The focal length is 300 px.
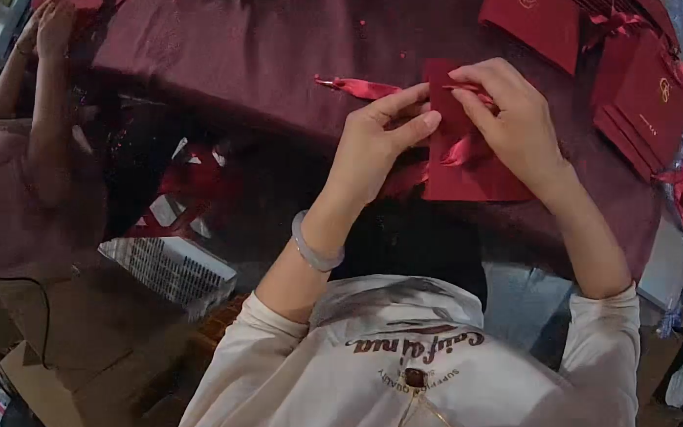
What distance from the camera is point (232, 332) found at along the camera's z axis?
30.1cm

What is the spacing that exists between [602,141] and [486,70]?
0.220 m

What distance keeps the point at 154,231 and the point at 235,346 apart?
3.102 feet

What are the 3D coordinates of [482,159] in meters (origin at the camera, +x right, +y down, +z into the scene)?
(0.141, -0.055, 0.275)

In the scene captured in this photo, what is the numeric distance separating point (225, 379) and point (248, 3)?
426 mm

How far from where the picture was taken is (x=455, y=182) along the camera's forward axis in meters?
0.282

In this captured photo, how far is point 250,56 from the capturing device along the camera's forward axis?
0.316 meters

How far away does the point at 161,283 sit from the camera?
119.2 centimetres

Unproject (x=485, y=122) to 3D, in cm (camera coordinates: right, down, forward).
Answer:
(12.2, -7.9, 22.9)

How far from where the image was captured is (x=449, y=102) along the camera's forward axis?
25.9cm

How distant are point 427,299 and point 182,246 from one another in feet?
3.502

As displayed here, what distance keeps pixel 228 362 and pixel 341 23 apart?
0.374 m

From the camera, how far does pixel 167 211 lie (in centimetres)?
118.5

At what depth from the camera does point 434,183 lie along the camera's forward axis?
0.282m

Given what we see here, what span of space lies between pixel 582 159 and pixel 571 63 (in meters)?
0.127

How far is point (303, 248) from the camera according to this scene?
28.7 centimetres

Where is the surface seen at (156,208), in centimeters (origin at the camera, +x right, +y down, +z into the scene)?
(-80.4, -2.3, 112.4)

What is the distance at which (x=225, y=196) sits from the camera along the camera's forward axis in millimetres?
1099

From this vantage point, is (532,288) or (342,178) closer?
(342,178)
